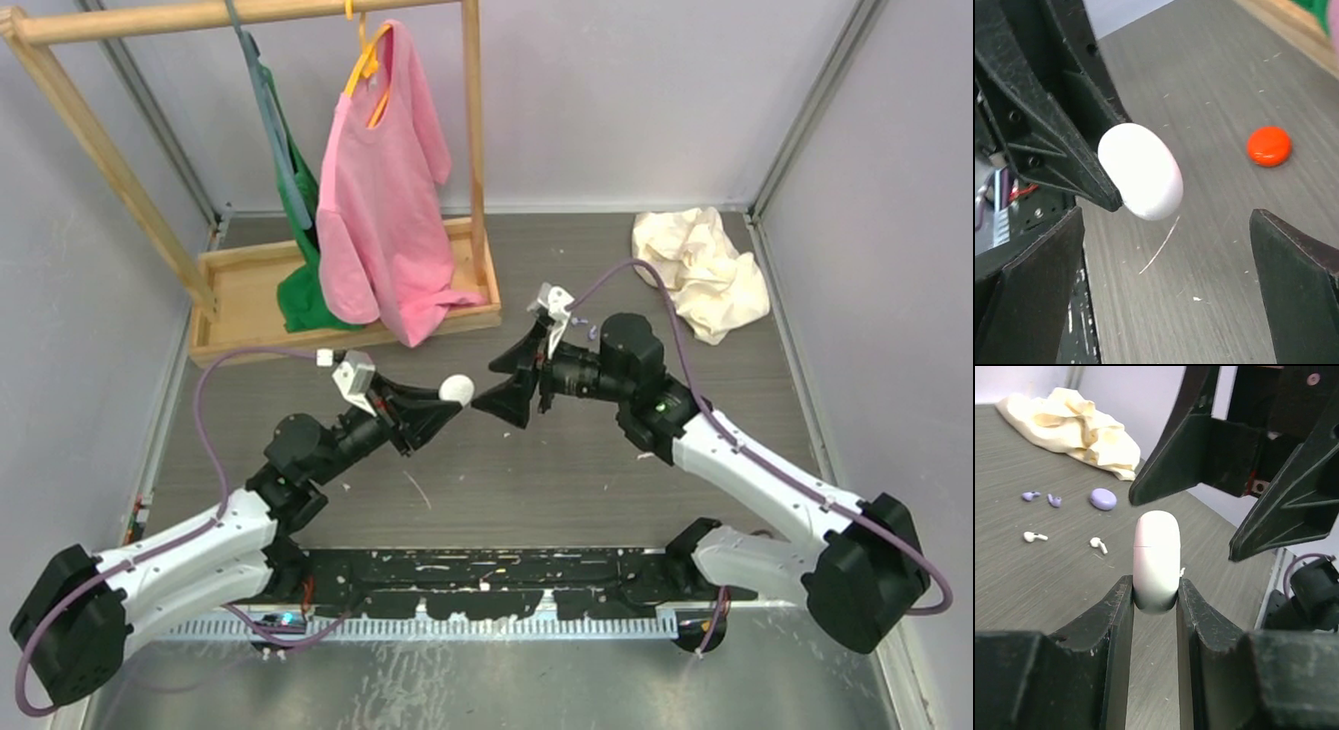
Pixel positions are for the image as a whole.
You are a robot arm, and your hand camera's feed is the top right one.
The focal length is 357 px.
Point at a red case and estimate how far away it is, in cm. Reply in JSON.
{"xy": [1269, 145], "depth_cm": 40.1}
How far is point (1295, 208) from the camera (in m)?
0.38
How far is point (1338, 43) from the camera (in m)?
0.29
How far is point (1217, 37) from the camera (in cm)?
55.4
